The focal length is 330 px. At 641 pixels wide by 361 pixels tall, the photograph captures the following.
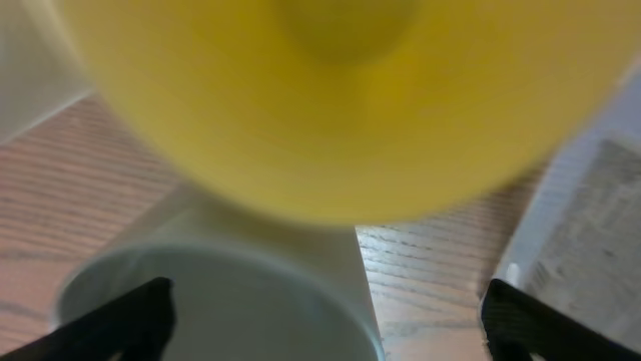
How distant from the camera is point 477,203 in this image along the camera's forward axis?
0.15 meters

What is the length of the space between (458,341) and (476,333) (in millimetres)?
12

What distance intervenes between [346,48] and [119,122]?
10.0 centimetres

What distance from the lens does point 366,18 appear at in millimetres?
111

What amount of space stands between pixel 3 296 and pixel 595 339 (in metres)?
0.28

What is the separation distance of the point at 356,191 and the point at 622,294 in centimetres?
9.5

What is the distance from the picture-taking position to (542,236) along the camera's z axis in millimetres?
147

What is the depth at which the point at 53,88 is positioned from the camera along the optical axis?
0.432 feet

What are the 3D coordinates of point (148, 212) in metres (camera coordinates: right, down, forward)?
(-0.086, 0.015, 0.160)

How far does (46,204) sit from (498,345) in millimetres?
202

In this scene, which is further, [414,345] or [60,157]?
[414,345]

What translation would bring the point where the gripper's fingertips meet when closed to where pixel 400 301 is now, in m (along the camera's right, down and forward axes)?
(0.044, 0.033, 0.085)

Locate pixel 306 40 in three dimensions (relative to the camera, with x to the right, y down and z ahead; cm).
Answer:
(-0.6, -5.0, 11.5)

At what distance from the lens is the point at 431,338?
19.5cm

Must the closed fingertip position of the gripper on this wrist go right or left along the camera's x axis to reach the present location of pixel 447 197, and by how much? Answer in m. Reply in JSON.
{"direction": "right", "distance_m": 0.021}

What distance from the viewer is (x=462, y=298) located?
177mm

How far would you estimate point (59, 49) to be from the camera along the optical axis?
124mm

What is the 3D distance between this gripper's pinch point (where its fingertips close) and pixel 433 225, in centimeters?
8.1

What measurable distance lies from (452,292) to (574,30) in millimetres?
155

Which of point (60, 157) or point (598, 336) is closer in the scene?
point (598, 336)

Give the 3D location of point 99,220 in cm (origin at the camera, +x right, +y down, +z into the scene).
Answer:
(-11.3, 2.0, 16.4)

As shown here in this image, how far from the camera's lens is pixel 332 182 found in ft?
0.19

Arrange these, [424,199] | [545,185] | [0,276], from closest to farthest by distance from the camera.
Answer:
[424,199] < [545,185] < [0,276]

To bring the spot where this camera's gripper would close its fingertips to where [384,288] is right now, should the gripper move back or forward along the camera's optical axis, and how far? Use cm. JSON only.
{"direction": "forward", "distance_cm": 8.1}

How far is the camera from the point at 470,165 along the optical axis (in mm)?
53

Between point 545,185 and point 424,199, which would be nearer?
point 424,199

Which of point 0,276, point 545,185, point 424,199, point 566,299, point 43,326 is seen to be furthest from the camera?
point 43,326
